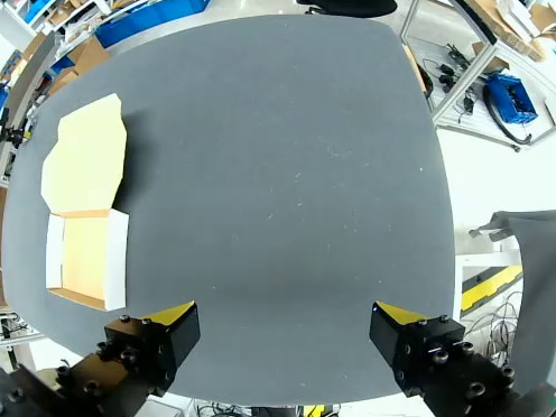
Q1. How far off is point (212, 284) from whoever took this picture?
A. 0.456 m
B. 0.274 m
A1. B

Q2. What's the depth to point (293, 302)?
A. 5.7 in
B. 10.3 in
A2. B

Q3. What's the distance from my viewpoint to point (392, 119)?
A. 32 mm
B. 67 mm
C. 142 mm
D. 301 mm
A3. D

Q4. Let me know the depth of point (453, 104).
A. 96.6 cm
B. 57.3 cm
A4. A

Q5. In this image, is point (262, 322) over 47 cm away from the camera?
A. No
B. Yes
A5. A

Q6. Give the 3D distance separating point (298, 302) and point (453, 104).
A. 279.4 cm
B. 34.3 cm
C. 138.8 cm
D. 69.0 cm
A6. C

